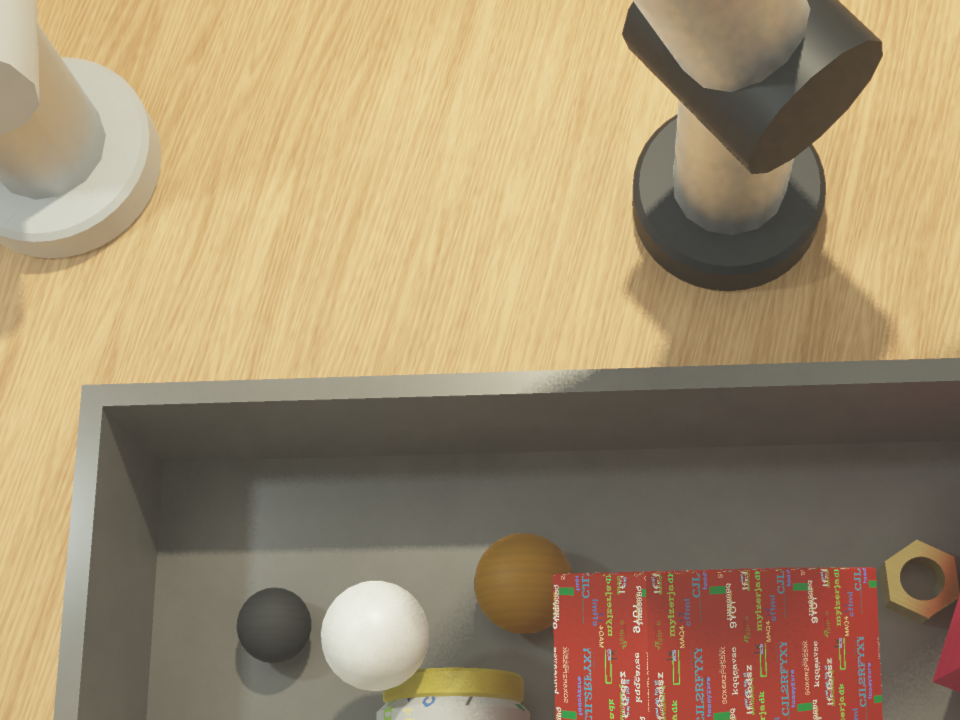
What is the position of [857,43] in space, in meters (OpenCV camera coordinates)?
(0.181, -0.151, 0.728)

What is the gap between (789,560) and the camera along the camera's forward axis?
2.901ft

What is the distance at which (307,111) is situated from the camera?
3.317 ft

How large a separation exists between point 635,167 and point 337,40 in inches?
9.09

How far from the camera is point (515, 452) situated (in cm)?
92.0

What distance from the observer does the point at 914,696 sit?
85.4cm

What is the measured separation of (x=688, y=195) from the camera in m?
0.90

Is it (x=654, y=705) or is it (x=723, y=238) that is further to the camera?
(x=723, y=238)

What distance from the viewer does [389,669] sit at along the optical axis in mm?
777

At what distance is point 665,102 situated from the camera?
990 mm

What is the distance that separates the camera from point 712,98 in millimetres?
750

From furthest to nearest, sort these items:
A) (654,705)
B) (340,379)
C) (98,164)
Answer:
(98,164), (340,379), (654,705)

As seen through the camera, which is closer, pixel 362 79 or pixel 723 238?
pixel 723 238

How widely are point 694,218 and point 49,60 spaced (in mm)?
391

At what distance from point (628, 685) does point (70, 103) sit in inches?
19.85

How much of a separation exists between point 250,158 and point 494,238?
17.3cm

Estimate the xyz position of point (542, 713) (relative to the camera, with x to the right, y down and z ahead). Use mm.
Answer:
(36, 202, 868)
